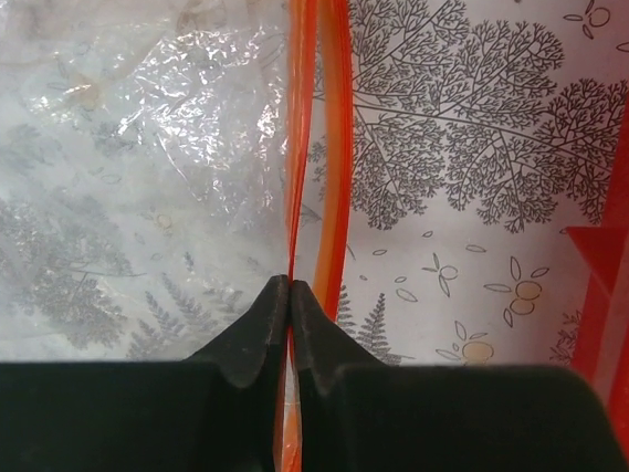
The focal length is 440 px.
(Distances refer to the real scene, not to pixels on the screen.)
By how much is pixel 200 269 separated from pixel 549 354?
0.161 meters

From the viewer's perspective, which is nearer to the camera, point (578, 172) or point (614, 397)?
point (614, 397)

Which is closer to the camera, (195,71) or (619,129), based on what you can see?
(619,129)

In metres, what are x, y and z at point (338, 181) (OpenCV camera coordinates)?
(0.010, -0.022, 0.176)

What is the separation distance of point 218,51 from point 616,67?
136 mm

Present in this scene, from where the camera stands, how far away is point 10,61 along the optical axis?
18.7 centimetres

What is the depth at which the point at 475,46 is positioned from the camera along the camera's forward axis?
14.7 cm

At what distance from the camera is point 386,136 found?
6.50 inches

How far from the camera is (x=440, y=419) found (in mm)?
31

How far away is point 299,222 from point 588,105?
0.112 metres

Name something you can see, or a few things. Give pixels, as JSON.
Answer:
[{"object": "clear zip-top bag", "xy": [169, 134]}]

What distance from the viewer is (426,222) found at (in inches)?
6.91

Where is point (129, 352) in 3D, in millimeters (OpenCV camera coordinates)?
(-109, 68, 249)

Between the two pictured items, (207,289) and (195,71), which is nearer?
(195,71)

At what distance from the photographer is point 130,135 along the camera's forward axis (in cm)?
18.9

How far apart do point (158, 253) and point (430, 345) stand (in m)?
0.137

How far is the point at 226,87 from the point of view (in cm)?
17.1

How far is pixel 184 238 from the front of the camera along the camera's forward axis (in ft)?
0.675
